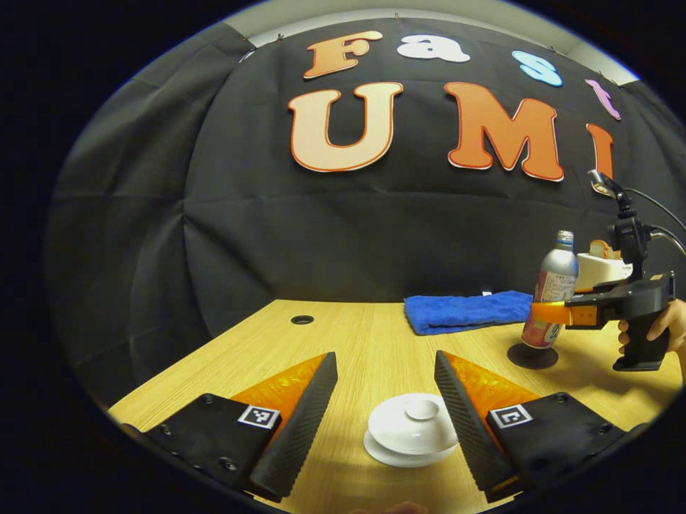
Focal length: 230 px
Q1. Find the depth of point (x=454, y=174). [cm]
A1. Approx. 49.1 cm

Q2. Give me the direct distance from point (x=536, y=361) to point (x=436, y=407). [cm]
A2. Approx. 23.8 cm

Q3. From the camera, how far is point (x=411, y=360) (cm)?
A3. Approx. 32.0 cm

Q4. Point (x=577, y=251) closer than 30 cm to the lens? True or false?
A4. False

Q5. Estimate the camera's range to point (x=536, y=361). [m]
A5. Approx. 0.220 m

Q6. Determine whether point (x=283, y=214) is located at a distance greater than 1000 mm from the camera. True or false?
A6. False

